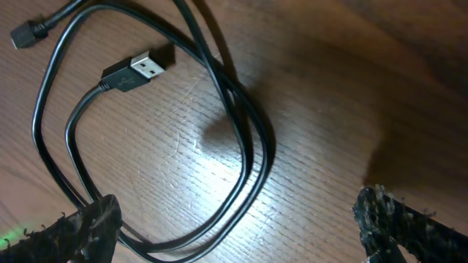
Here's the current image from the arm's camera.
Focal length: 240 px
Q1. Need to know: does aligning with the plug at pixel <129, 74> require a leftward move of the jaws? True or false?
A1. True

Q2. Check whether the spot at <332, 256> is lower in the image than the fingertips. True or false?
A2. True

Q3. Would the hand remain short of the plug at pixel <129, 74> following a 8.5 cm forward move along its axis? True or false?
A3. False

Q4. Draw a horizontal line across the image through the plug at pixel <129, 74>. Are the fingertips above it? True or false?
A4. False

